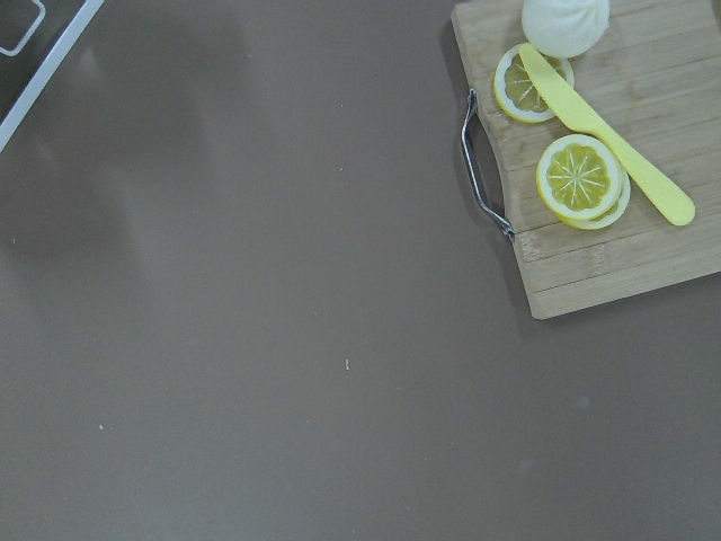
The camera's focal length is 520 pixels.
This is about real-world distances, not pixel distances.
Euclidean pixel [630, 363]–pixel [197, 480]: 33 centimeters
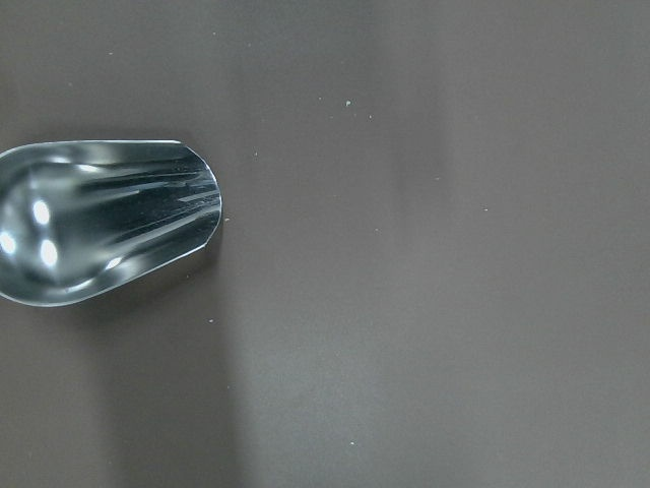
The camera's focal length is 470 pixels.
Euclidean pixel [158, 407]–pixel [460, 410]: 21 centimeters
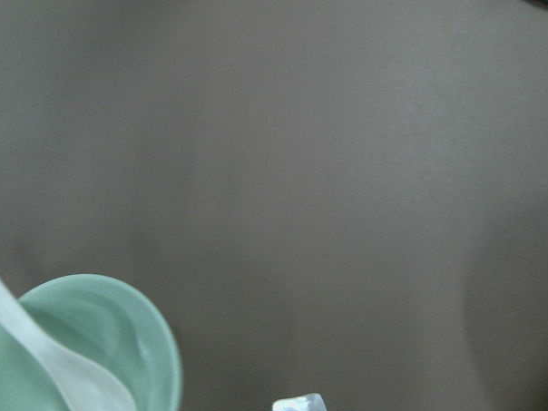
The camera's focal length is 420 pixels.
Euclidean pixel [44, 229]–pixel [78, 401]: 15 centimeters
